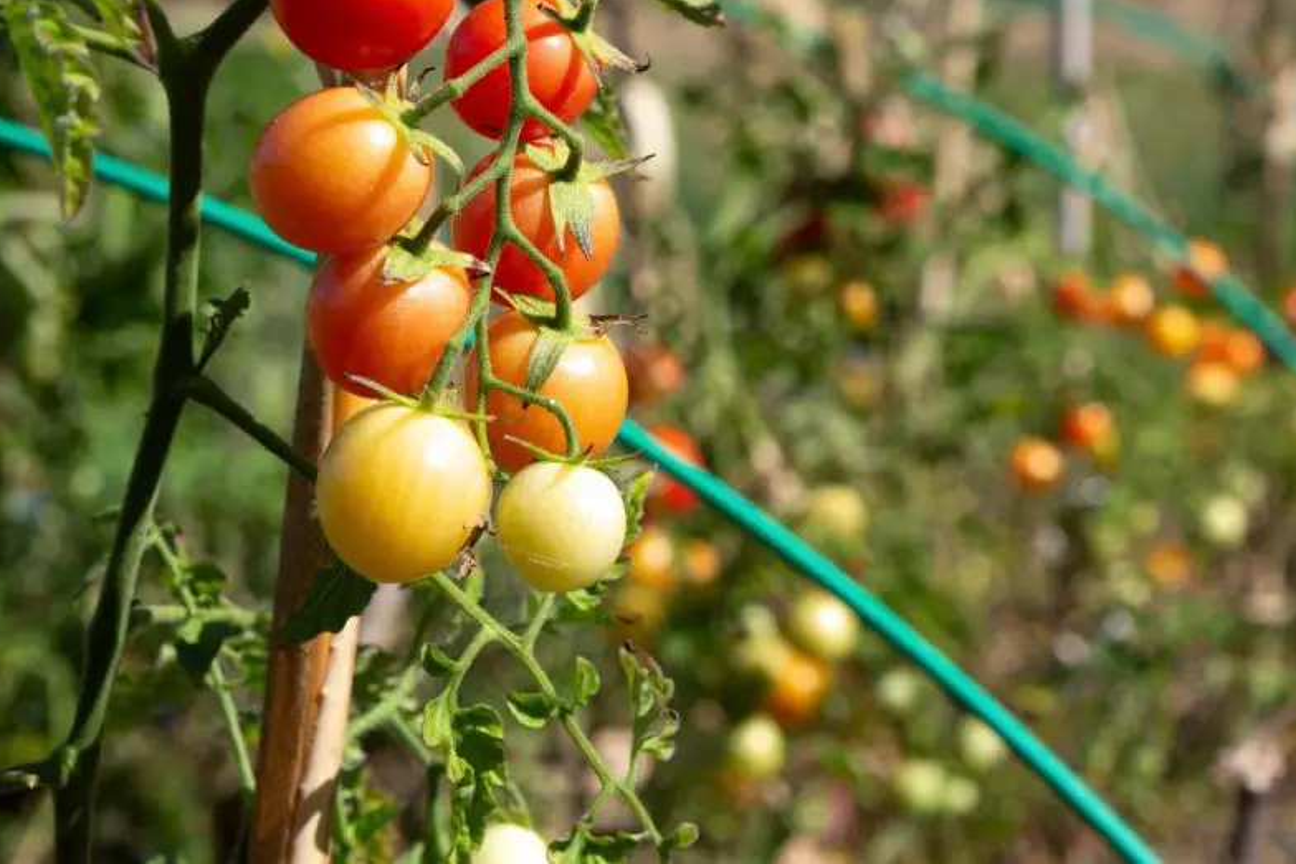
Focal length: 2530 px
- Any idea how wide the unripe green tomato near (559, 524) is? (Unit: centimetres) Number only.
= 2.1
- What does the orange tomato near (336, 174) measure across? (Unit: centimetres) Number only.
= 2.8
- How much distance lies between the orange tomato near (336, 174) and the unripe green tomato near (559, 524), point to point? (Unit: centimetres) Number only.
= 6.5
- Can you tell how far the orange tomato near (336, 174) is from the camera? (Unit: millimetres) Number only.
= 395
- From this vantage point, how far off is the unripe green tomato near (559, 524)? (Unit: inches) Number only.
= 15.5
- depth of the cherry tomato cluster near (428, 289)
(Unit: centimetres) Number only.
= 39.9
